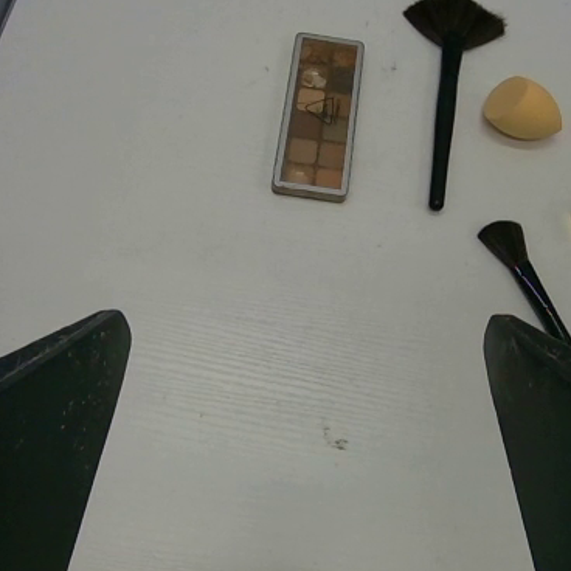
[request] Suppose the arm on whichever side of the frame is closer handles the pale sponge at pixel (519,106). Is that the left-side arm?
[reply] no
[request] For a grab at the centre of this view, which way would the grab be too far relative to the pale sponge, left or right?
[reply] left
